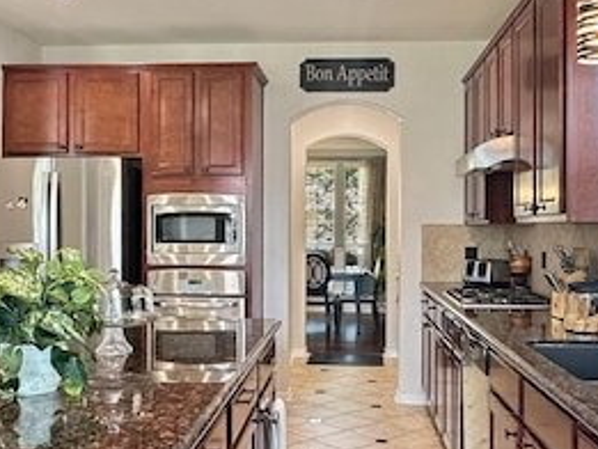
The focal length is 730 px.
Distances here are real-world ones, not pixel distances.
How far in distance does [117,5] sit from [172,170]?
46.5 inches

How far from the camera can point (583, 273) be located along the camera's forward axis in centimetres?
364

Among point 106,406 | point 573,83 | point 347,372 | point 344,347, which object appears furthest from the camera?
point 344,347

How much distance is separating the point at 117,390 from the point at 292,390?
4540 millimetres

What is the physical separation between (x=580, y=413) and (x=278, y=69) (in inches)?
176

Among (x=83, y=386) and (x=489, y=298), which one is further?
(x=489, y=298)

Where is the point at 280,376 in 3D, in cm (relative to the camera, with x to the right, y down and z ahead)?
(-15, 121, 583)

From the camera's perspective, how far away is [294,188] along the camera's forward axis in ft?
22.1

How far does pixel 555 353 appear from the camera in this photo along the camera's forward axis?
8.54 ft

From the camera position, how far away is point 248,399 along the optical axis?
94.0 inches

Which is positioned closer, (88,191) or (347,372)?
(88,191)

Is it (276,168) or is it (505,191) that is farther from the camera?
(276,168)

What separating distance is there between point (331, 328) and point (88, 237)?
501 centimetres

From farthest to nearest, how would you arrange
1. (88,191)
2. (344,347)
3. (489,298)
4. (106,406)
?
1. (344,347)
2. (88,191)
3. (489,298)
4. (106,406)

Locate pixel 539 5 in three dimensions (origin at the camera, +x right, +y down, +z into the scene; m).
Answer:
(1.10, -1.00, 3.29)

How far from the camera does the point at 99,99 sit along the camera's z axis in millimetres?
5269

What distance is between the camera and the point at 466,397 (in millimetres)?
3441

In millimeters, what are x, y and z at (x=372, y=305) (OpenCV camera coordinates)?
(1102, 1212, 10947)

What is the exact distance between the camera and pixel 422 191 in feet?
18.7

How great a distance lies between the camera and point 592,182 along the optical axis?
296cm

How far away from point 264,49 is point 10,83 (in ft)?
6.30

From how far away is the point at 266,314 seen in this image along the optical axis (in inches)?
223

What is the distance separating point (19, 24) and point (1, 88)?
1.58ft
